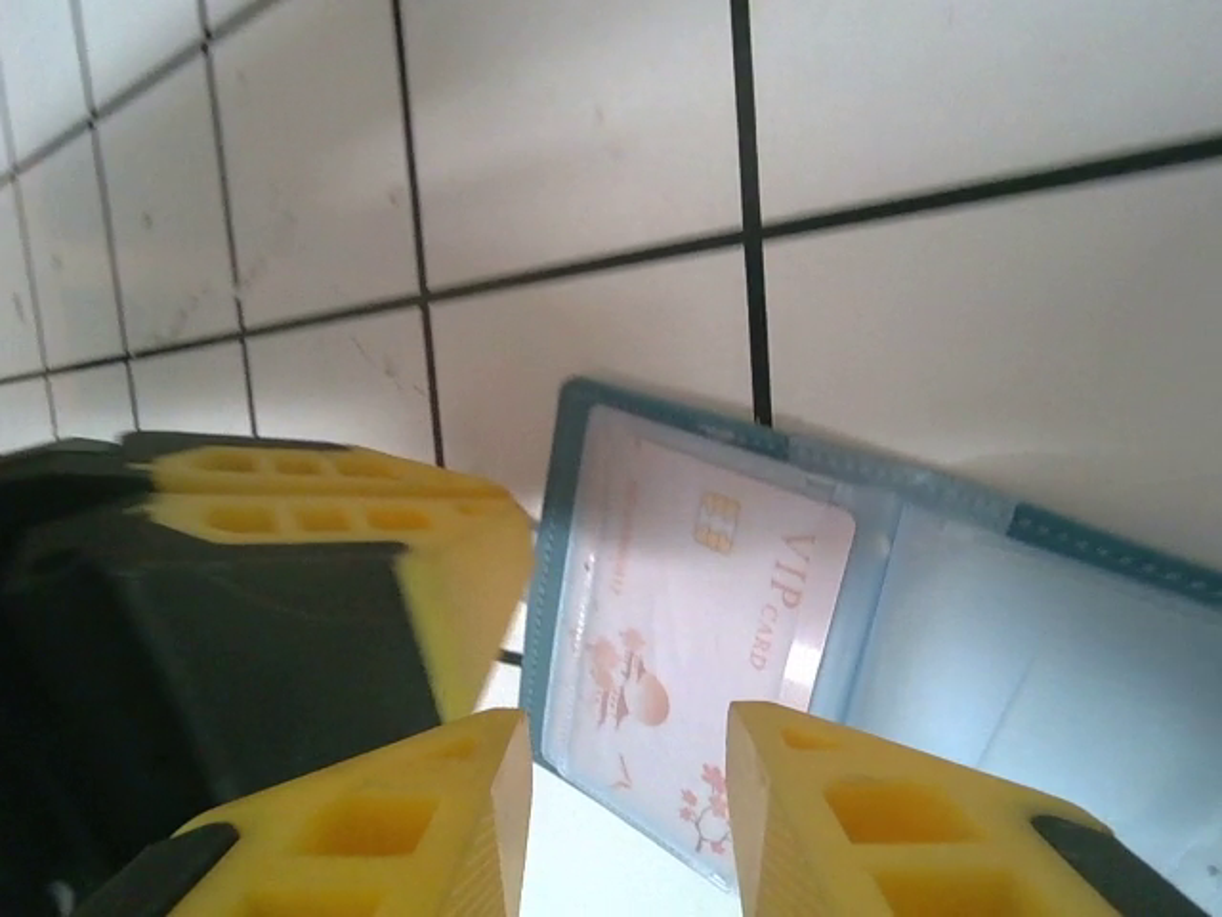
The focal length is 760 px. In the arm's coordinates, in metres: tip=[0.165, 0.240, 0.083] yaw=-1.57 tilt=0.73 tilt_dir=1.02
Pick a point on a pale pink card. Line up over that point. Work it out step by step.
Pale pink card: pixel (711, 621)
Going straight down, the gripper lands at: (839, 610)
Offset right in the image ≈ -0.028 m
Offset up in the image ≈ -0.008 m
Image right, in the arm's axes = (cos(yaw), sin(yaw)) = (cos(-1.57), sin(-1.57)) = (0.001, -1.000)
Image up, in the arm's axes = (-sin(yaw), cos(yaw)) = (1.000, 0.001)
Move = offset right * image right + offset up * image up = -0.028 * (0.001, -1.000) + (-0.008) * (1.000, 0.001) = (-0.008, 0.028) m
Goal = tip + move = (0.165, 0.240) + (-0.008, 0.028) = (0.157, 0.268) m
Distance to move = sqrt((-0.008)^2 + 0.028^2) = 0.029 m
Lined up already (within 0.02 m)? 0.029 >= 0.02, so no
